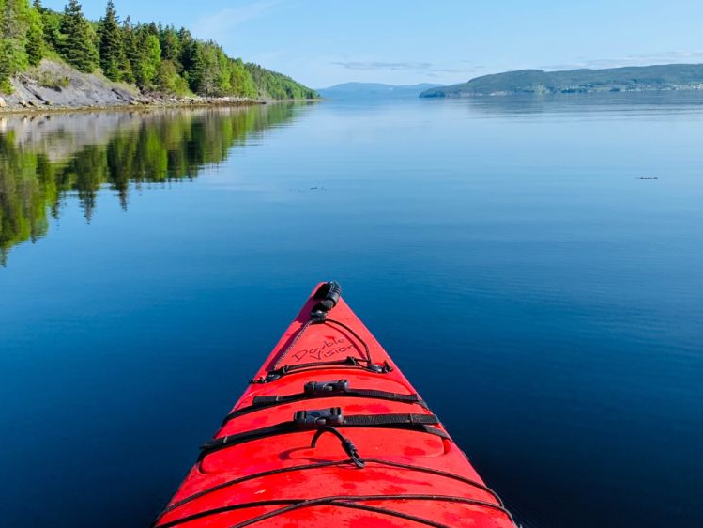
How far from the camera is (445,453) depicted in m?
5.17

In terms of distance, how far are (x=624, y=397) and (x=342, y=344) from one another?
12.4 ft

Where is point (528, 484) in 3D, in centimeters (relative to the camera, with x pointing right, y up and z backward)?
(175, -218, -663)

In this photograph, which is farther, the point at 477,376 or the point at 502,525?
the point at 477,376

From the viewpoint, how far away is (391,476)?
4.63 meters

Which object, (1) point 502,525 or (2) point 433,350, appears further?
(2) point 433,350

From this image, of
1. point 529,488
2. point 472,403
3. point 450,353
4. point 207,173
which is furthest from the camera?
point 207,173

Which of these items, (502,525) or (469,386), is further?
(469,386)

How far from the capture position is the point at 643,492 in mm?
6552

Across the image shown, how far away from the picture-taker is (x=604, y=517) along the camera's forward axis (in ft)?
20.3

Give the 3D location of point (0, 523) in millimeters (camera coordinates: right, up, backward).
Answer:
(-3268, -2417, -5974)

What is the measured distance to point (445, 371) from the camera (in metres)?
9.31

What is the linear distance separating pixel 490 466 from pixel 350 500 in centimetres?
316

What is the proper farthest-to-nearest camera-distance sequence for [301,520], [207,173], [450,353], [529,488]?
[207,173] > [450,353] > [529,488] > [301,520]

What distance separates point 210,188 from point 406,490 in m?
23.0

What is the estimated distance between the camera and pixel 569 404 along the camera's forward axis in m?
8.32

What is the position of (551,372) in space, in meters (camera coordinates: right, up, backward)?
(2.74, -1.49, -9.21)

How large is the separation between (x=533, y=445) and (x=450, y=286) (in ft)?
19.6

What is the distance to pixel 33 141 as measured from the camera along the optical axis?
43.0m

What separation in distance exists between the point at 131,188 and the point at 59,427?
19.9 m

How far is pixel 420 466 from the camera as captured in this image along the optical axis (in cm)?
483

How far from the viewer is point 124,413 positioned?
314 inches

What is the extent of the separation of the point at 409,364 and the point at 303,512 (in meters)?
5.53
